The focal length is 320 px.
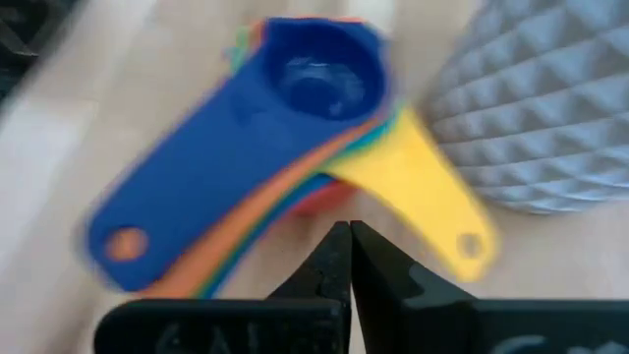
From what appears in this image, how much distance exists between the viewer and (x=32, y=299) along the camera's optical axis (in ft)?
0.469

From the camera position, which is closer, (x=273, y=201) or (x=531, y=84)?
(x=273, y=201)

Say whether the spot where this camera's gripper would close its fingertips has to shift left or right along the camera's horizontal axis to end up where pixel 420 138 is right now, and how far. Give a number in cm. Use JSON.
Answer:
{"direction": "right", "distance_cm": 3.3}

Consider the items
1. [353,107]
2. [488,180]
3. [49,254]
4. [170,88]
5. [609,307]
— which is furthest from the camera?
[170,88]

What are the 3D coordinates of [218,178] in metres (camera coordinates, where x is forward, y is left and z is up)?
(0.101, 0.031, 0.000)

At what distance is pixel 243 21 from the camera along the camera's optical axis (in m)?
0.239

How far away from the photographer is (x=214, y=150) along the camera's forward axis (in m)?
0.103

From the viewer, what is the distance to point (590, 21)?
10.6cm

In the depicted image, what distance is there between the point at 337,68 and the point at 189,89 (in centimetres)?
11.4

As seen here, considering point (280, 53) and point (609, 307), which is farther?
point (280, 53)

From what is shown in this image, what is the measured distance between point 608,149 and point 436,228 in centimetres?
7.8

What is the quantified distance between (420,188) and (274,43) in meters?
0.082

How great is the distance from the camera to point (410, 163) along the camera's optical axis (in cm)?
12.7

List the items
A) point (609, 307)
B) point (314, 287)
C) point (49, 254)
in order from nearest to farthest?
point (609, 307)
point (314, 287)
point (49, 254)

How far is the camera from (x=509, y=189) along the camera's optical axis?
17.3 cm

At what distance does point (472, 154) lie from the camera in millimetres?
176

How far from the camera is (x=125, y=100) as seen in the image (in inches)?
7.70

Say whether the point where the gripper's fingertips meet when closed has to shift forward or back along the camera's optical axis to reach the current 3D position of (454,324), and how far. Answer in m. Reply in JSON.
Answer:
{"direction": "back", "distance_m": 0.070}

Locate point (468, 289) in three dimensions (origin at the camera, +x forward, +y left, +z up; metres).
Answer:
(0.169, -0.082, -0.060)

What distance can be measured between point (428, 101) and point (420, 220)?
126 millimetres

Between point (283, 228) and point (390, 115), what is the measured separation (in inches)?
3.33

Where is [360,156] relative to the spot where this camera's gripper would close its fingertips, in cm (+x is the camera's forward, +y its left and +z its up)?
(1.0, -0.6, 2.6)

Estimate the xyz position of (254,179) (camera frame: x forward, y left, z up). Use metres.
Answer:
(0.103, 0.020, -0.001)

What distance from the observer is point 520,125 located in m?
0.144

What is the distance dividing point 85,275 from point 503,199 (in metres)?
0.224

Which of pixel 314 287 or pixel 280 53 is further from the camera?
pixel 280 53

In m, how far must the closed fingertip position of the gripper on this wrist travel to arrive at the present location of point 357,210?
0.074
